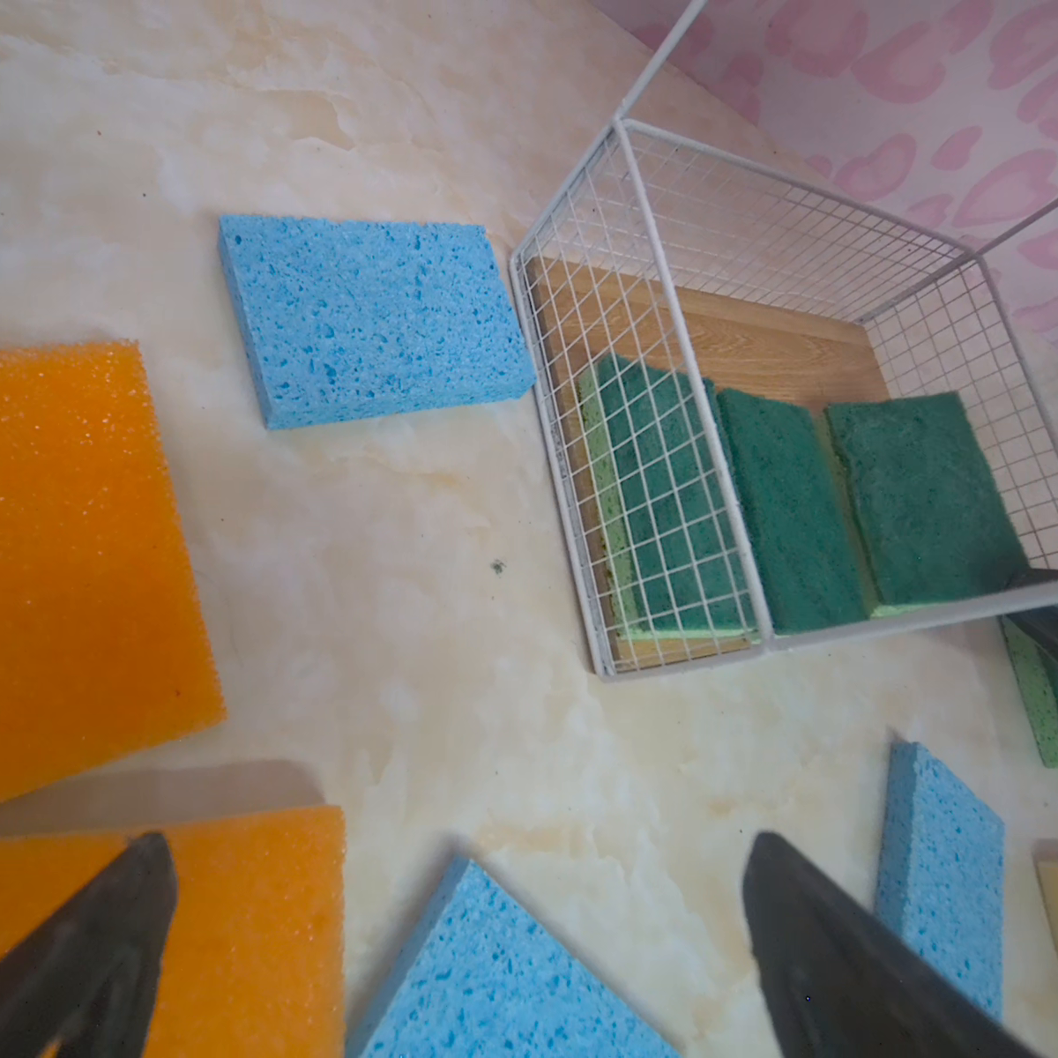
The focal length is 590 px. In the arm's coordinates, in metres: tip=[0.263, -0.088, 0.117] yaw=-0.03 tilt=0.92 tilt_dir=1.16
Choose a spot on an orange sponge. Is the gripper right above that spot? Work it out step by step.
Orange sponge: at (252, 914)
Where the gripper would land: (306, 828)
Gap right in the image ≈ -0.012 m
Gap up in the image ≈ -0.018 m
Image right, in the arm's axes = (cos(yaw), sin(yaw)) = (cos(-0.03), sin(-0.03)) = (1.000, -0.030)
Image up, in the arm's axes = (-sin(yaw), cos(yaw)) = (0.030, 1.000)
Move = gap right × image right + gap up × image up = -0.012 × (1.000, -0.030) + (-0.018) × (0.030, 1.000) = (-0.013, -0.018) m
Goal = tip + move = (0.263, -0.088) + (-0.013, -0.018) = (0.250, -0.106) m
Length of the move = √((-0.013)² + (-0.018)²) = 0.022 m
Lined up (within 0.02 m)? 0.022 ≥ 0.02, so no
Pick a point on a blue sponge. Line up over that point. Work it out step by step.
Blue sponge: at (499, 989)
Where the gripper would land: (306, 828)
Gap right in the image ≈ 0.066 m
Gap up in the image ≈ -0.045 m
Image right, in the arm's axes = (cos(yaw), sin(yaw)) = (cos(-0.03), sin(-0.03)) = (1.000, -0.030)
Image up, in the arm's axes = (-sin(yaw), cos(yaw)) = (0.030, 1.000)
Move = gap right × image right + gap up × image up = 0.066 × (1.000, -0.030) + (-0.045) × (0.030, 1.000) = (0.065, -0.047) m
Goal = tip + move = (0.263, -0.088) + (0.065, -0.047) = (0.328, -0.135) m
Length of the move = √(0.065² + (-0.047)²) = 0.080 m
Lined up to begin with (within 0.02 m)? 0.080 ≥ 0.02, so no
